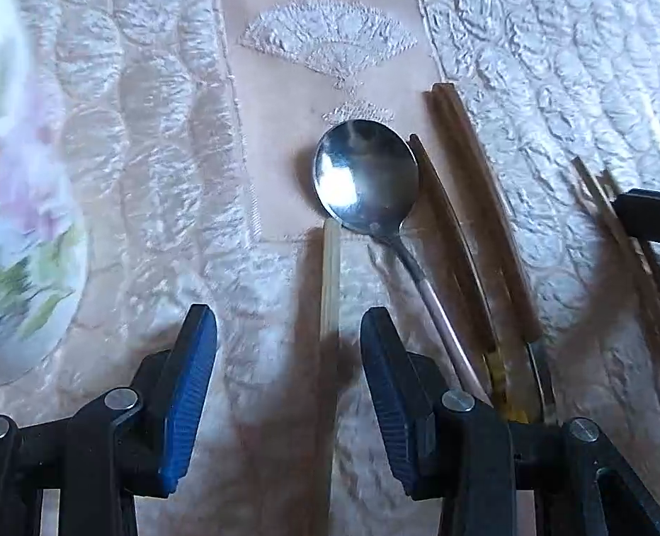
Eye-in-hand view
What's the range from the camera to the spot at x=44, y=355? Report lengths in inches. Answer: 4.5
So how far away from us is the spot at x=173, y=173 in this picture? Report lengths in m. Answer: 0.145
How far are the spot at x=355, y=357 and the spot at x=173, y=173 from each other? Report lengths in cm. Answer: 8.9
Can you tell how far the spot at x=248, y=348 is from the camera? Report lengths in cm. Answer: 12.9
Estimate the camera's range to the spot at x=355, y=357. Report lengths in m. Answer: 0.133
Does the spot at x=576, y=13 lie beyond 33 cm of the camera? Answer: no
